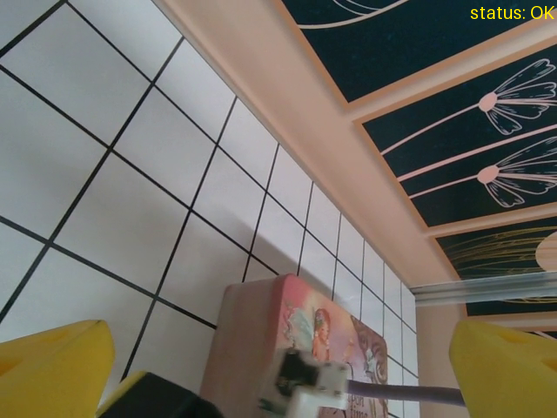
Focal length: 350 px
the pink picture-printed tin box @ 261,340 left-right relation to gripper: left
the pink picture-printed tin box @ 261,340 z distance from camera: 31.2 cm
